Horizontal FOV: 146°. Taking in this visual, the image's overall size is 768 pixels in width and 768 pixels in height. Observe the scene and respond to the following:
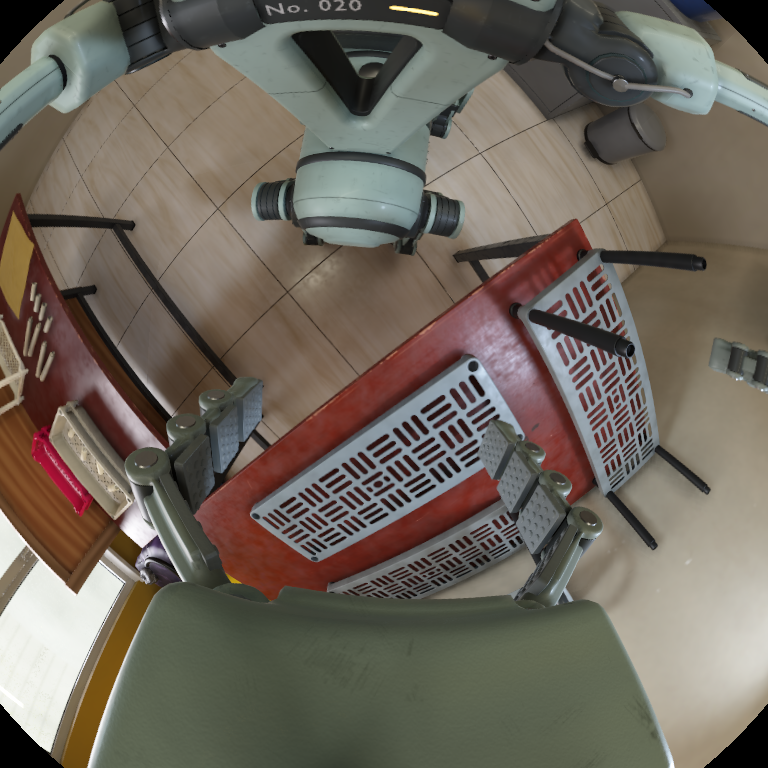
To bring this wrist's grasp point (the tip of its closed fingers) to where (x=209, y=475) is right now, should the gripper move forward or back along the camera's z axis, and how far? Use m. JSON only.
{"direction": "back", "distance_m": 0.058}

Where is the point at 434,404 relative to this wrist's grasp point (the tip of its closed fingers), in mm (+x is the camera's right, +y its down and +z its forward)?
(91, 17, 365)

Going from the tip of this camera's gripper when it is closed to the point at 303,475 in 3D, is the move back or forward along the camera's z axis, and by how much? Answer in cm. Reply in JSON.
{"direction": "forward", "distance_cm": 37.5}

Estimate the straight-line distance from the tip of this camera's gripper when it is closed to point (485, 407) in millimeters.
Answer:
379

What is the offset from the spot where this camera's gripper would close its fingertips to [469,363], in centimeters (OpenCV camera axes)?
(14.1, -5.1, 32.3)

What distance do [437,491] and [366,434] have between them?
189 mm

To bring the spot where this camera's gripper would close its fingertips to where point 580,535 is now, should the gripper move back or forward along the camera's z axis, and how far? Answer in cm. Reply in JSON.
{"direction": "back", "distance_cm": 7.4}

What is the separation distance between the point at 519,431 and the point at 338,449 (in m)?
0.33

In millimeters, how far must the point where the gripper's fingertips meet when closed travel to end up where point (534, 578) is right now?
103

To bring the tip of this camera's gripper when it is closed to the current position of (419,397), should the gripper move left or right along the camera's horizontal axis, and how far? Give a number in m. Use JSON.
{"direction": "right", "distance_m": 0.060}

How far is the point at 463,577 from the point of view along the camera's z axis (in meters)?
0.67

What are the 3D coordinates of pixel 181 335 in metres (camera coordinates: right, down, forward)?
(-0.937, -0.224, 1.164)

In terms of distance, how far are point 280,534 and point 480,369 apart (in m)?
0.53

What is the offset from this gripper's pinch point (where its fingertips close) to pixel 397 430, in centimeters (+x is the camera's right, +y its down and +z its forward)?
(2.8, 6.4, 37.9)

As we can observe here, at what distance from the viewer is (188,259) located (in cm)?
104.7

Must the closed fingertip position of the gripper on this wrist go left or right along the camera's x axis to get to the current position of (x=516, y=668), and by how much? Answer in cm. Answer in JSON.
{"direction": "right", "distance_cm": 2.3}

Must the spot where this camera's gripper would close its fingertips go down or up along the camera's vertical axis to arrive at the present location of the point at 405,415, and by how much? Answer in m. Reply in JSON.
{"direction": "down", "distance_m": 0.033}

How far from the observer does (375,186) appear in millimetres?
443

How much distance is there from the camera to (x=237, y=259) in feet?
3.52

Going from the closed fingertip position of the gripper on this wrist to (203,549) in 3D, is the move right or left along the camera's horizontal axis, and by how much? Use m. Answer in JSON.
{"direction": "left", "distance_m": 0.035}
